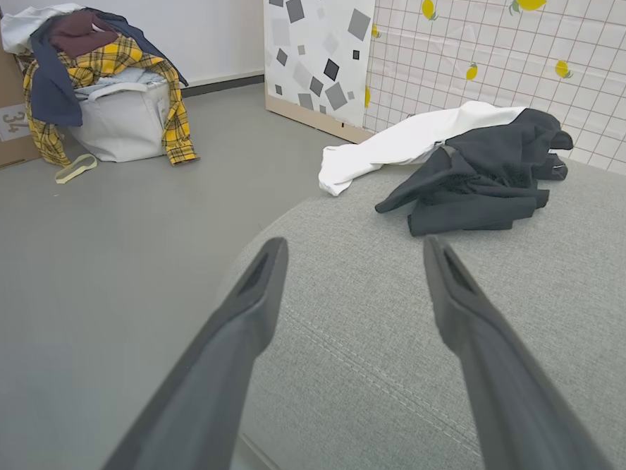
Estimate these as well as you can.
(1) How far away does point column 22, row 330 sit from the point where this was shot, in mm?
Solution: 684 millimetres, roughly.
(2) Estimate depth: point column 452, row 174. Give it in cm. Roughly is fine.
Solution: 33 centimetres.
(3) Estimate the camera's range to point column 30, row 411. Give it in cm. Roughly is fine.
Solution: The camera is 56 centimetres from point column 30, row 411.
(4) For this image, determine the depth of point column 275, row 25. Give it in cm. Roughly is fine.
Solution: That's 132 centimetres.
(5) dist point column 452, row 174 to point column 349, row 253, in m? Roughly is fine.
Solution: Straight line: 0.13 metres.
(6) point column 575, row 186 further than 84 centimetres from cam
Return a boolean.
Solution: False
